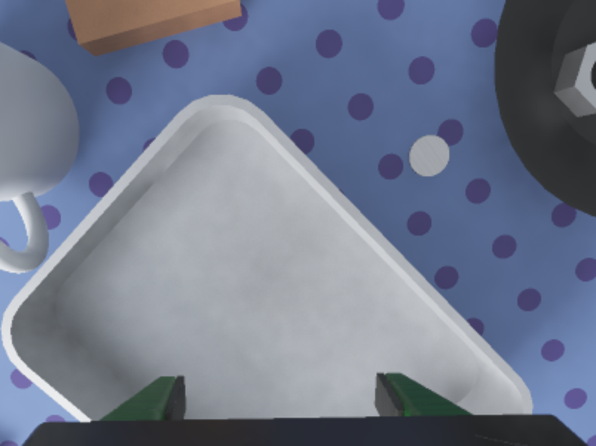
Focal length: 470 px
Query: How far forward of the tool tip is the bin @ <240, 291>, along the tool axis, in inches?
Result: 5.5
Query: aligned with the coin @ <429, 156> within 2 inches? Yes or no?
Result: no
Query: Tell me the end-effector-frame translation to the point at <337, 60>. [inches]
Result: 1.4 right, 4.4 up, 5.8 forward
